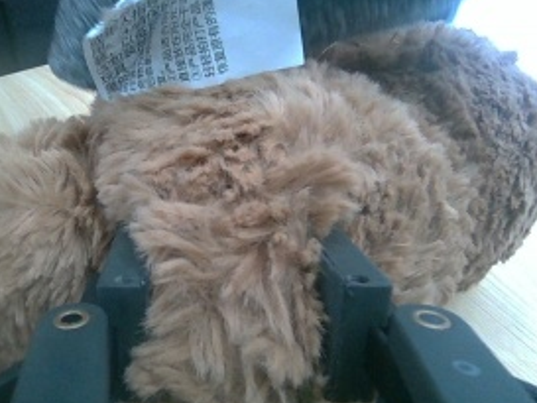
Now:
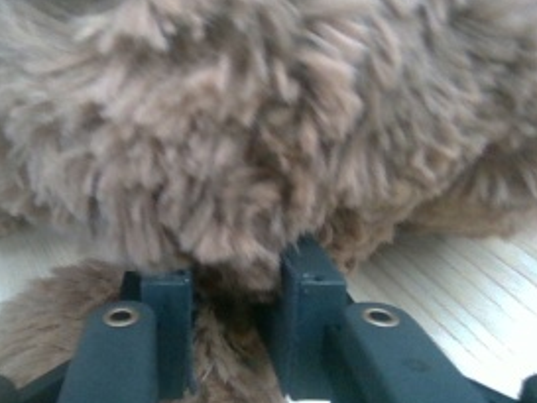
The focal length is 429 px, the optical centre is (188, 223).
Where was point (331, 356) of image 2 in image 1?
on the gripper
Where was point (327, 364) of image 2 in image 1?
on the gripper
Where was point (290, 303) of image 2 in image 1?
on the gripper
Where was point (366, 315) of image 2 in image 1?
on the gripper
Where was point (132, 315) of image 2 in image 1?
on the gripper
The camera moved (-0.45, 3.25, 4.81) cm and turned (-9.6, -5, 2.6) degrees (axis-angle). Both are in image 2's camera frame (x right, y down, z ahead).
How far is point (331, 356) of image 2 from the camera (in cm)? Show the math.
Same point in image 1: it moves with the camera, so can't triangulate
Depth: about 7.0 cm
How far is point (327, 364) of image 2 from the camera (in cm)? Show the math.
Same point in image 1: it moves with the camera, so can't triangulate
Depth: about 7.2 cm
